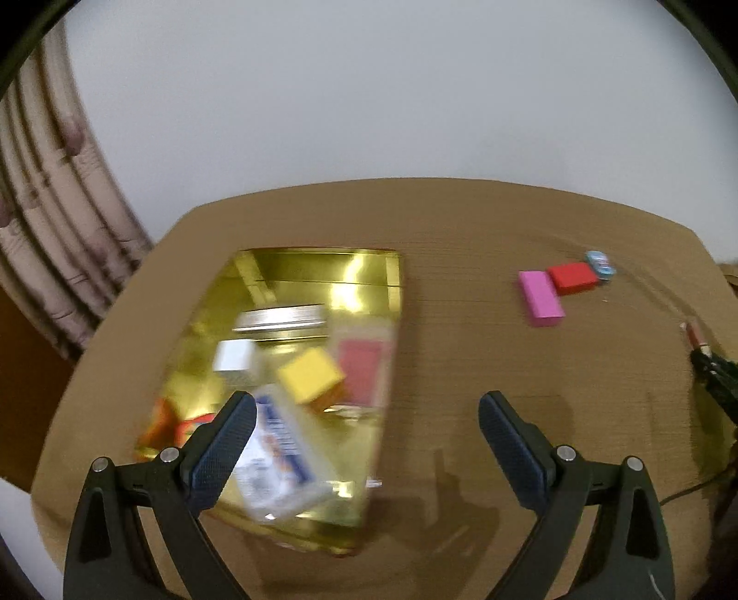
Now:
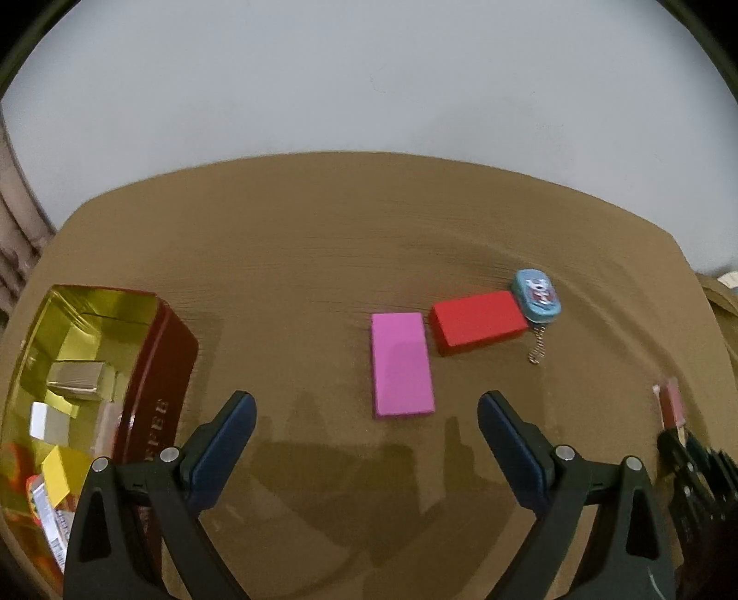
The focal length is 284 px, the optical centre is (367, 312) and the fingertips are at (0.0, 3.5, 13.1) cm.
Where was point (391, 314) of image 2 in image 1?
[527, 271]
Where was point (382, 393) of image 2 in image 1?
[538, 306]
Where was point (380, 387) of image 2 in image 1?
[536, 304]
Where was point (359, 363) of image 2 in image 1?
[513, 298]
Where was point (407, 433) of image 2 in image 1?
[549, 331]
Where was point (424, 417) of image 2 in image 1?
[556, 323]
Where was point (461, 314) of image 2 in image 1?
[564, 272]
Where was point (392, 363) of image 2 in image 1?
[535, 293]
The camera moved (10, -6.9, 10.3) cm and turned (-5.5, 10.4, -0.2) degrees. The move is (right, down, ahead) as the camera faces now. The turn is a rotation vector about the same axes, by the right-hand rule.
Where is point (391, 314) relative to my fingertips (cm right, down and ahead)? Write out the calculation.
In image 1: (527, 271)
Lens distortion: too large to triangulate
Depth ≈ 17.2 cm
Right of the camera = (x - centre x) · depth / focal length = (391 - 367) · 17.2 / 284 = 1.5 cm
Down from the camera = (y - centre y) · depth / focal length = (314 - 312) · 17.2 / 284 = 0.1 cm
Offset = (right, down, depth) - fingertips = (1.5, 0.1, 17.2) - (0.0, 3.5, 13.1) = (1.5, -3.4, 4.1) cm
Would the fingertips close on that exact spot? no
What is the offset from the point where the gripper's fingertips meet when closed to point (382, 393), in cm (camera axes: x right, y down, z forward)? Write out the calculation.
In image 1: (538, 306)
Lens distortion: significant, but it mostly cancels in the depth
Corrected for the turn = (538, 306) rotated by (5.5, -10.4, 0.2) degrees = (475, 281)
Parallax in y = 281 - 393 = -112 px
Pixels from centre = 281 - 312 = -31 px
Depth = (focal length · move down - pixels from centre · move ahead) / parallax = (284 · (-6.9) - (-31) · 10.3) / (-112) = (-1959.6 - (-319.3)) / (-112) = -1640.3 / (-112) = 14.6 cm
Right of the camera = (x - centre x) · depth / focal length = (382 - 367) · 14.6 / 284 = 0.8 cm
Down from the camera = (y - centre y) · depth / focal length = (393 - 312) · 14.6 / 284 = 4.2 cm
Offset = (right, down, depth) - fingertips = (0.8, 4.2, 14.6) - (0.0, 3.5, 13.1) = (0.8, 0.7, 1.5) cm
Would the fingertips close on that exact spot? maybe
